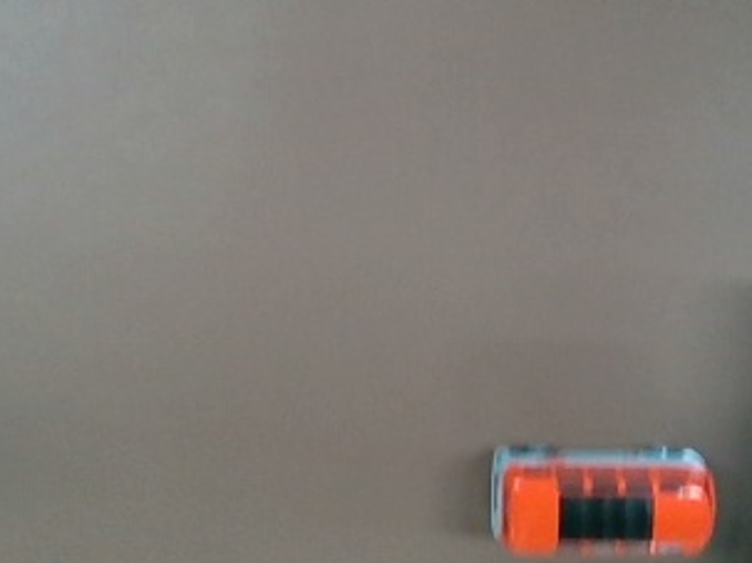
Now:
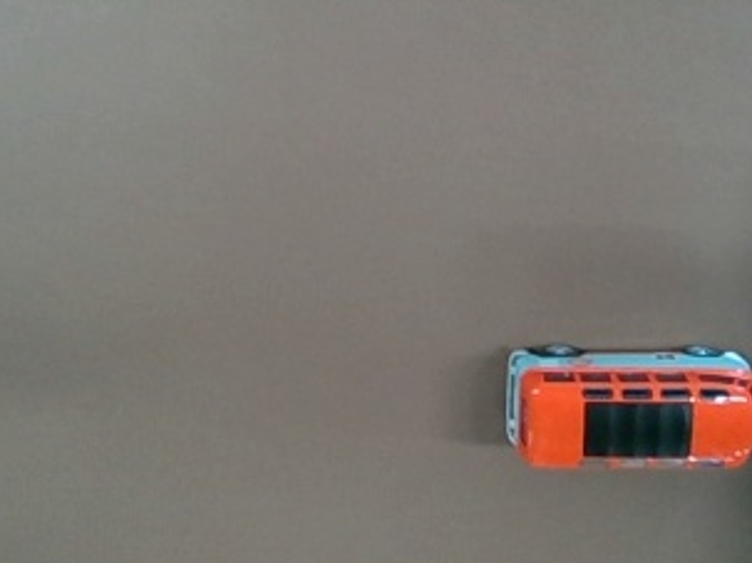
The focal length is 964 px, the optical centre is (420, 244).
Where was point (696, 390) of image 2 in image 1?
[657, 484]
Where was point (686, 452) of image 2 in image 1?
[649, 538]
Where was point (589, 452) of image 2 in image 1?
[564, 538]
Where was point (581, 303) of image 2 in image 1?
[556, 409]
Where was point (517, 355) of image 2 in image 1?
[500, 452]
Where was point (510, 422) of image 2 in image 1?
[494, 515]
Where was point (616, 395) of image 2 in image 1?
[587, 488]
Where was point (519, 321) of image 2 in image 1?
[502, 423]
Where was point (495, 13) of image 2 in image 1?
[481, 159]
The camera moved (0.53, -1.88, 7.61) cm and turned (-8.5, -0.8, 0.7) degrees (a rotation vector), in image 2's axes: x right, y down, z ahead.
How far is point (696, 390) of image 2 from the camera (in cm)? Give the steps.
Match in image 1: (657, 484)
Lens distortion: small
With the camera's turn undone = (657, 484) rotated by (8.5, 0.8, -0.7) degrees = (667, 334)
Disparity in y = 334 - 390 = -56 px
Pixels from centre = 334 - 244 = 90 px
Depth = (focal length * move down - pixels from centre * move ahead) / disparity = (964 * (-1.88) - 90 * 7.61) / (-56) = (-1812.32 - 684.9) / (-56) = -2497.22 / (-56) = 44.6 cm
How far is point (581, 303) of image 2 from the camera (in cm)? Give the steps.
Match in image 1: (556, 409)
Lens distortion: small
With the camera's turn undone = (556, 409) rotated by (8.5, 0.8, -0.7) degrees = (569, 263)
Disparity in y = 263 - 303 = -40 px
Pixels from centre = 263 - 244 = 19 px
Depth = (focal length * move down - pixels from centre * move ahead) / disparity = (964 * (-1.88) - 19 * 7.61) / (-40) = (-1812.32 - 144.59) / (-40) = -1956.91 / (-40) = 48.9 cm
